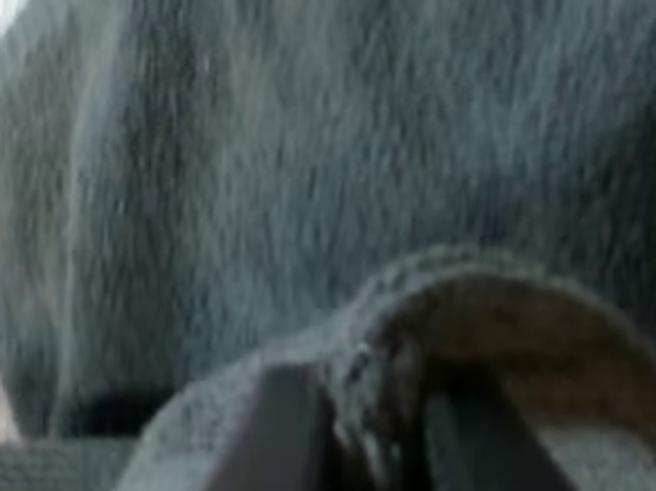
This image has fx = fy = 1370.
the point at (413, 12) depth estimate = 14.5 cm
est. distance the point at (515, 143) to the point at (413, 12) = 1.9 cm
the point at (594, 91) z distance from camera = 12.8 cm
